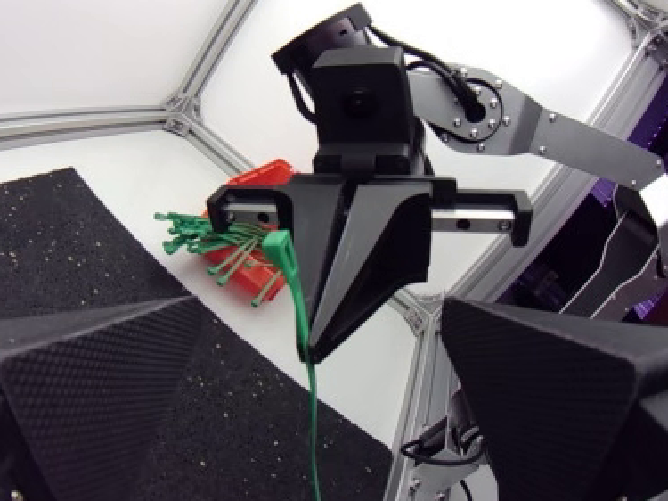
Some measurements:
Say which is nearer to the lens: the point at <522, 337> or the point at <428, 371>.
the point at <522, 337>
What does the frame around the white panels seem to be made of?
It looks like metal, probably aluminium.
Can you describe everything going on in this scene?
A robot arm with a black gripper is holding a green cable tie that hangs down between the two dark jaws of the gripper nearest the camera. Behind it, a red container holds a bunch of similar green ties, next to a black speckled mat. The setup sits inside a white-panelled enclosure with a metal frame.
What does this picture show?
It shows a robot gripper holding a green cable tie, seen from between the jaws of another gripper, with more green ties in a red container behind.
What depth would a depth sensor at the camera report for the red box at <271, 173>? Round it.
approximately 26 inches
which of the point at <122, 243> and the point at <408, 396> does the camera see from farther away
the point at <408, 396>
